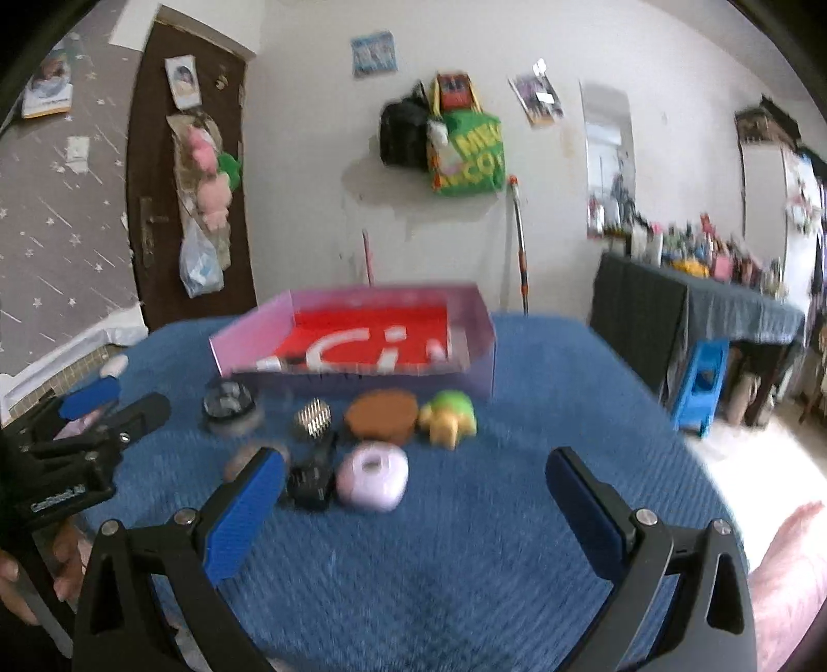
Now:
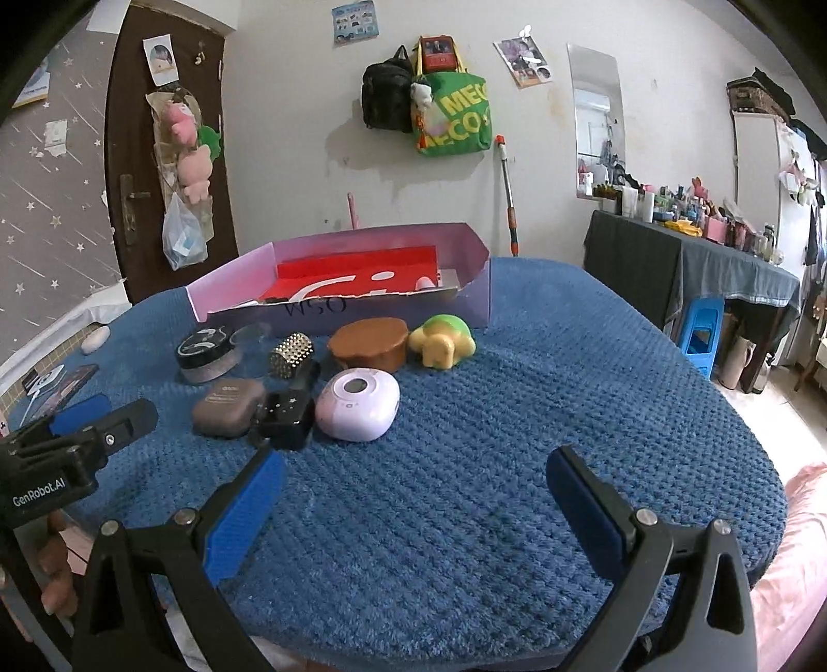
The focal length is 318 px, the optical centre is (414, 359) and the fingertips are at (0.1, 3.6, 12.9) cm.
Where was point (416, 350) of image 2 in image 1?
[424, 429]
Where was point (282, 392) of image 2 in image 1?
[307, 463]
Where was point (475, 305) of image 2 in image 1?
[480, 381]
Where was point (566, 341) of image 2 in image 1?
[561, 418]
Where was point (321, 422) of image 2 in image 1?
[341, 493]
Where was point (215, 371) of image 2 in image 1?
[240, 429]
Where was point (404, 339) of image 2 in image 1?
[414, 419]
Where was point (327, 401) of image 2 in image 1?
[347, 478]
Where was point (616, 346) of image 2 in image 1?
[606, 424]
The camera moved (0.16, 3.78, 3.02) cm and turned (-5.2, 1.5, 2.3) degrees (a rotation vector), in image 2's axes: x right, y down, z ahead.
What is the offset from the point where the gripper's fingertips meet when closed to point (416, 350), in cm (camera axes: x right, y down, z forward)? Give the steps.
Match in image 1: (424, 429)
Lens distortion: small
Corrected for the turn = (424, 429) rotated by (5.2, -1.5, -2.3) degrees = (418, 399)
Parallax in y = 399 - 350 = 49 px
Pixels from centre = 399 - 359 = 40 px
Depth = (focal length * move down - pixels from centre * move ahead) / parallax = (318 * 3.78 - 40 * 3.02) / 49 = (1202.04 - 120.8) / 49 = 1081.24 / 49 = 22.1 cm
Right of the camera = (x - centre x) * depth / focal length = (416 - 414) * 22.1 / 318 = 0.1 cm
Down from the camera = (y - centre y) * depth / focal length = (350 - 359) * 22.1 / 318 = -0.6 cm
Offset = (right, down, depth) - fingertips = (0.1, -0.6, 22.1) - (0.1, 3.6, 12.9) = (0.0, -4.2, 9.2) cm
Between the fingers? no
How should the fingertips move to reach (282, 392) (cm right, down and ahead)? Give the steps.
Match in image 1: (307, 463)
Lens distortion: too large to triangulate
Estimated depth ≈ 18.3 cm
Right of the camera ≈ -8.1 cm
Down from the camera ≈ 2.0 cm
Offset = (right, down, depth) - fingertips = (-8.1, 2.0, 18.3) - (0.1, 3.6, 12.9) = (-8.2, -1.6, 5.4) cm
Between the fingers? no
